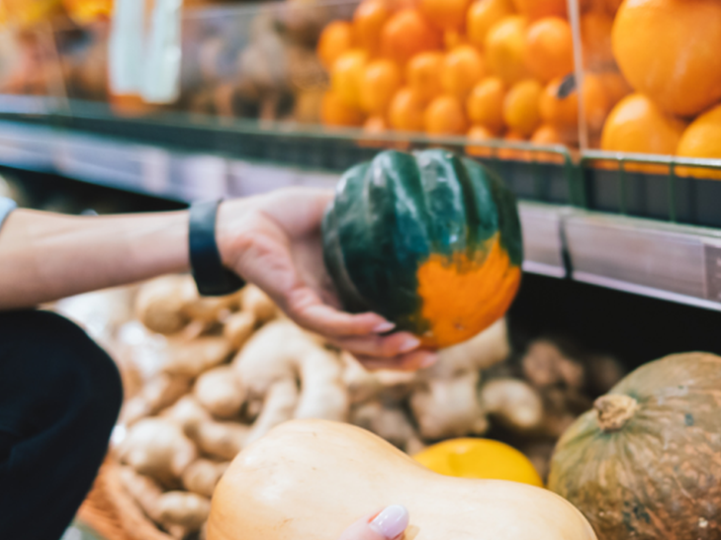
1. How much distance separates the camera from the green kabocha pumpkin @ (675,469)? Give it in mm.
680
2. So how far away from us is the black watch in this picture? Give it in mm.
807
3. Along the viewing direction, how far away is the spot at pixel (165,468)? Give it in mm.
1014
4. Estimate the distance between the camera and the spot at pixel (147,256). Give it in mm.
817
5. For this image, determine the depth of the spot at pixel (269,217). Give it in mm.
818
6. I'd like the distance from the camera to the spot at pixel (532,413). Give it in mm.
937
